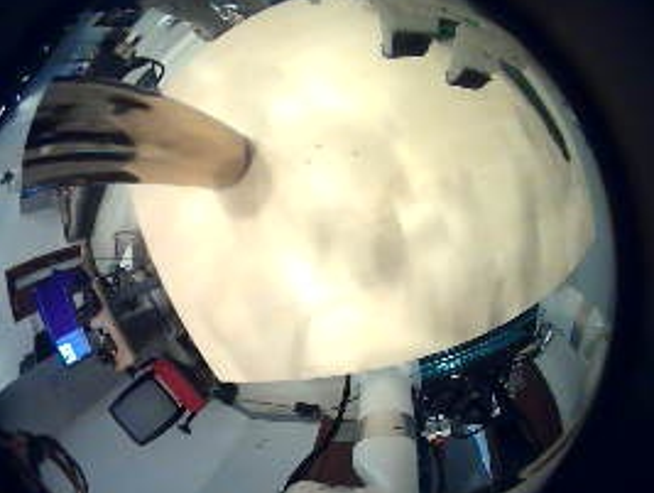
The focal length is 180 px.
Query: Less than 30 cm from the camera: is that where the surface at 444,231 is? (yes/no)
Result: Yes
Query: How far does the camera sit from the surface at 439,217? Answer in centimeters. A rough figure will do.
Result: 24
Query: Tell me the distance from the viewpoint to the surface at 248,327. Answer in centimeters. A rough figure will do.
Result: 31
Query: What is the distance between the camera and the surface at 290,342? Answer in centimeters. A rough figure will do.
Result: 30
